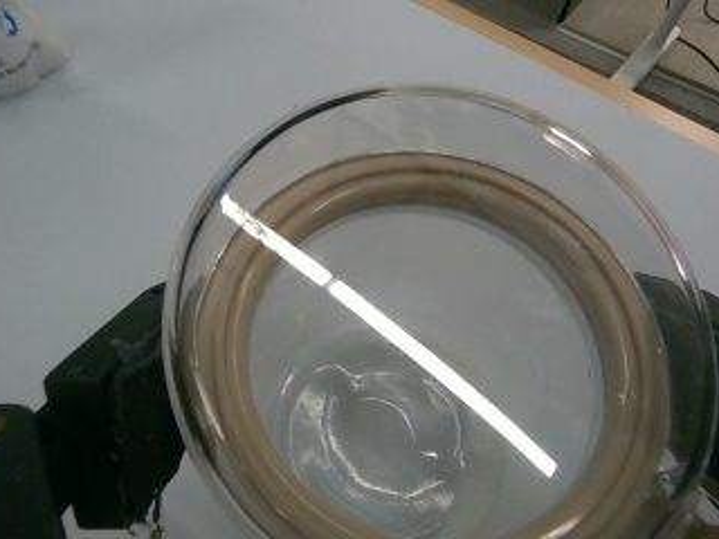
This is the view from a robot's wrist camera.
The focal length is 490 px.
The distance between the camera and the spot at x=133, y=131 comes out to 0.248 m.
Of the spot at x=19, y=252 and the spot at x=596, y=142, the one nearer the lens is the spot at x=19, y=252.
The distance between the lens and the spot at x=196, y=162 is 0.240 m.
The distance from the camera to the spot at x=52, y=41 is 0.257 m.
